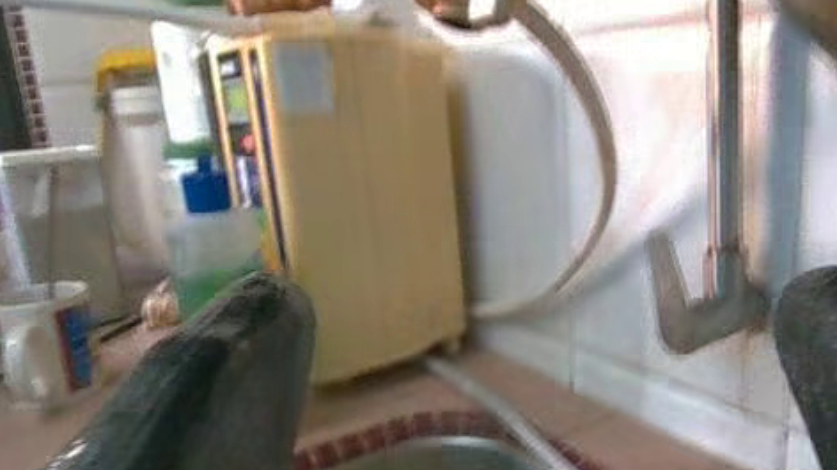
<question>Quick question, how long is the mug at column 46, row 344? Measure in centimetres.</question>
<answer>roughly 10.9 cm</answer>
